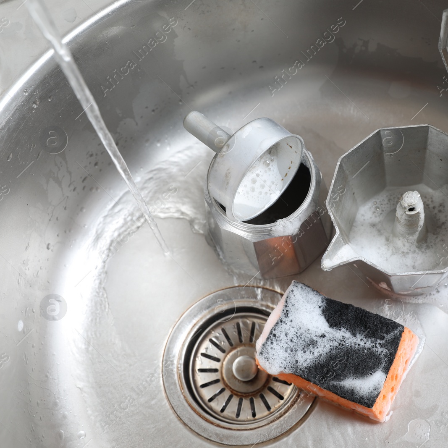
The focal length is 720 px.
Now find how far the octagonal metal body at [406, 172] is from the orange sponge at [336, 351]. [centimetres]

~13.1 cm

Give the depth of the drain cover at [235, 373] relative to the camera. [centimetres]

~45.4 cm

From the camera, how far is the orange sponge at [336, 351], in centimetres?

~42.0 cm

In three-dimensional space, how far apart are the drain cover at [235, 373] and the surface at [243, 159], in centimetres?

~13.9 cm

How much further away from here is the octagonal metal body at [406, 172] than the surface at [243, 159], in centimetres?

~6.9 cm

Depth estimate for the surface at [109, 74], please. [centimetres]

~46.1 cm

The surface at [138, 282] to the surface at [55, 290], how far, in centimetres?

~5.3 cm

